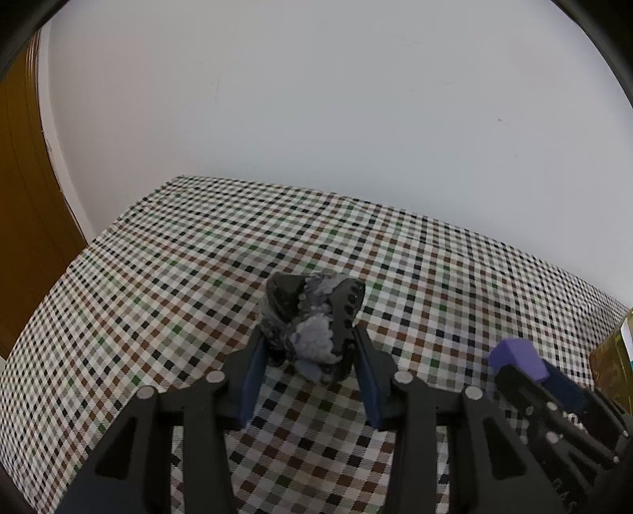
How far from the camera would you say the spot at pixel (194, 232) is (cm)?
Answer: 21.5 cm
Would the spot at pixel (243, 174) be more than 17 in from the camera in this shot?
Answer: no
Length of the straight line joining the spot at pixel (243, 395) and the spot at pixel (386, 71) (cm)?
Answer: 27.4 cm
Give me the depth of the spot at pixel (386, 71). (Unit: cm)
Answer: 17.1 cm
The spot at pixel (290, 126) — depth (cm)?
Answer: 24.7 cm
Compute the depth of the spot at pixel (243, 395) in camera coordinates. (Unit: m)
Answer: 0.069 m
